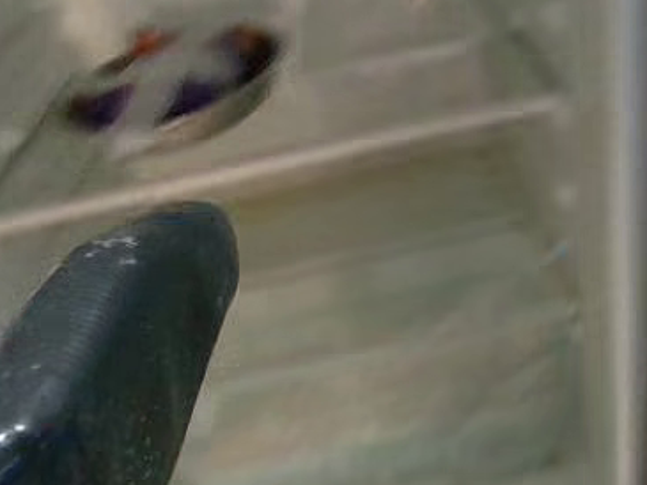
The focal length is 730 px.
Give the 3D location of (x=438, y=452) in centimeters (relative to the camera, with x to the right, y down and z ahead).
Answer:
(10.6, 19.2, 66.0)

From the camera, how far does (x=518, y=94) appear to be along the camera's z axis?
0.45 metres

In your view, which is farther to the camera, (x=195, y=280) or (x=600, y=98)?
(x=600, y=98)

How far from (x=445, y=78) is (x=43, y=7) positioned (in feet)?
1.28

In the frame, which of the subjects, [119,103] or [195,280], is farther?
[119,103]

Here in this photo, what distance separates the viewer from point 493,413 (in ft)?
2.06

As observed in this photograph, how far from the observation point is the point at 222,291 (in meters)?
0.10

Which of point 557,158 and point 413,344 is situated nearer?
point 557,158

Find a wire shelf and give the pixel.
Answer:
[266,170]

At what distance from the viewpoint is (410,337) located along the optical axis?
0.57m

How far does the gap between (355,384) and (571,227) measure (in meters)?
0.22

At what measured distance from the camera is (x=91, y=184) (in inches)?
19.04

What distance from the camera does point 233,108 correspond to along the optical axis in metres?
0.48

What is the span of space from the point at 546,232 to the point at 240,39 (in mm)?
282

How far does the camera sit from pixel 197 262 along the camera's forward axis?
3.55 inches

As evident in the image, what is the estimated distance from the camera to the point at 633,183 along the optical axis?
1.209 feet

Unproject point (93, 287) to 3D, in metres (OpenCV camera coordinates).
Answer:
(-0.022, 0.004, 0.073)

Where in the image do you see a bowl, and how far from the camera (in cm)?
[181, 87], 49.6 cm
